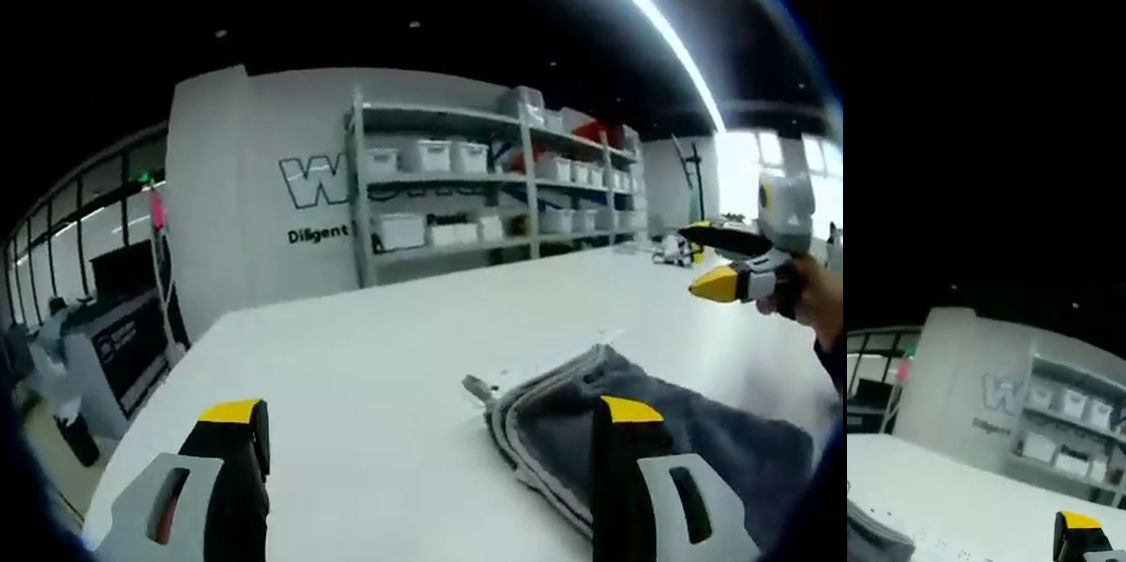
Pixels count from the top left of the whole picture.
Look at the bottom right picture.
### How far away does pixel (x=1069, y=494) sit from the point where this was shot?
about 2.33 metres

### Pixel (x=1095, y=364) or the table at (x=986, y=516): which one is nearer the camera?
the table at (x=986, y=516)

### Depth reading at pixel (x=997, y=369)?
about 2.60 metres

